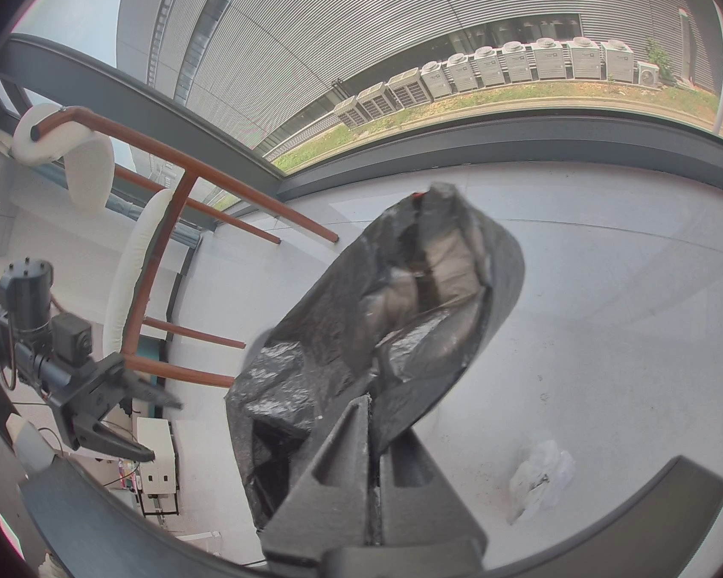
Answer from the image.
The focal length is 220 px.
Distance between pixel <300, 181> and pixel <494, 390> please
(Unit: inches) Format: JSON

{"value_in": 31.4}

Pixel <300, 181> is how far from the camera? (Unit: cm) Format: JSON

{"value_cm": 71.9}

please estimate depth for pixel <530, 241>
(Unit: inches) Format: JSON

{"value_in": 11.4}

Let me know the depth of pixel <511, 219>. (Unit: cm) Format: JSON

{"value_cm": 31.6}

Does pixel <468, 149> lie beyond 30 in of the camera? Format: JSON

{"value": false}

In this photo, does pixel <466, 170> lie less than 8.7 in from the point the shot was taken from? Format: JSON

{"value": false}

